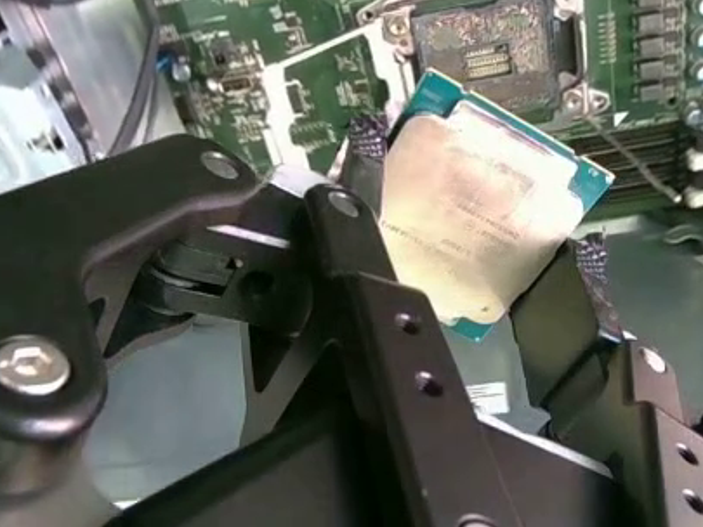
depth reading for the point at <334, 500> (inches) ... 3
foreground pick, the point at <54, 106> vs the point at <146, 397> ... point at <54, 106>
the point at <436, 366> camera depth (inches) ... 3
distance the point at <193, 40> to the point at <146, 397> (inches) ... 6
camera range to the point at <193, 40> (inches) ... 12
